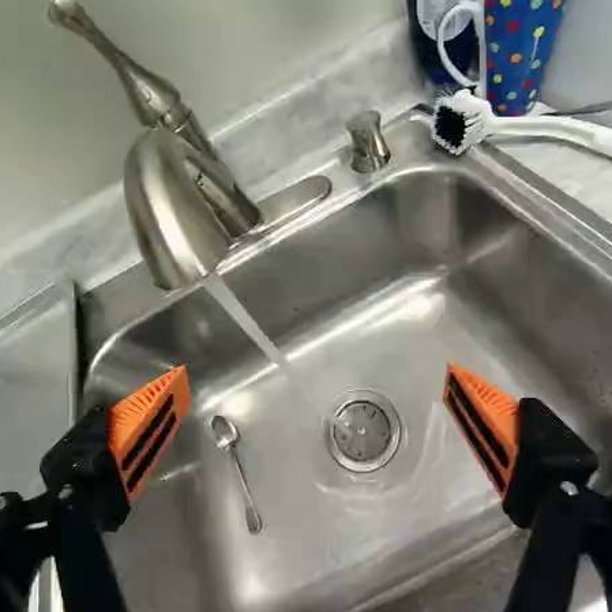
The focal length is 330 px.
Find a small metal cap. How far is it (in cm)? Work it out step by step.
Position in the image: (367, 146)
Edges: (350, 144), (385, 139)
Span in the image = √((385 - 350)² + (144 - 139)²) = 35 px
Actual span ≈ 4.4 cm
Depth = focal length · actual span / span in the image = 330 · 4.4 / 35 = 41.5 cm
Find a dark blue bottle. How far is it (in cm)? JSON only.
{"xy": [430, 18], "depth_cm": 37.9}
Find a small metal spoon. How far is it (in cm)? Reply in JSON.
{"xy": [235, 465], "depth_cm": 50.0}
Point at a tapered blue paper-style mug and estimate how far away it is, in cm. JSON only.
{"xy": [524, 41], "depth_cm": 32.4}
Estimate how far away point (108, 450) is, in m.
0.115
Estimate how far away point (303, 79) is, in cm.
42.5
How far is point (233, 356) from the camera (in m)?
0.525
